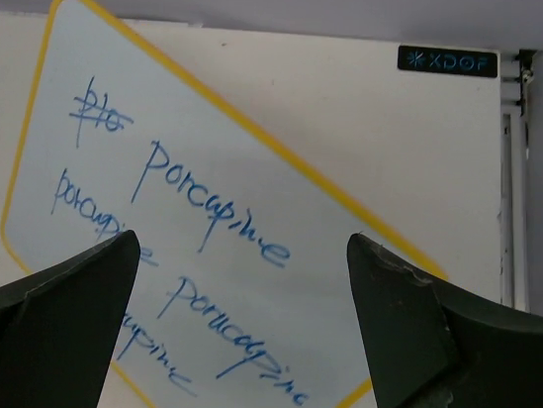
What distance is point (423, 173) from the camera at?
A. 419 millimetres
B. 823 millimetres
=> A.
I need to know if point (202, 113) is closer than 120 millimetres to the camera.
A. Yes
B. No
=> B.
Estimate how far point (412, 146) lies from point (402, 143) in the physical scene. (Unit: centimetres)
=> 1.2 centimetres.
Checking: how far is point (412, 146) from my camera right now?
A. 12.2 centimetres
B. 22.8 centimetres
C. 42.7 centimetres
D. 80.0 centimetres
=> C.
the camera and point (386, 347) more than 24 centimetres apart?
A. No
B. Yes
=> A.
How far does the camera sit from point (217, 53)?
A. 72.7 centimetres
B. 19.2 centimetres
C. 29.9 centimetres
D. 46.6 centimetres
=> D.
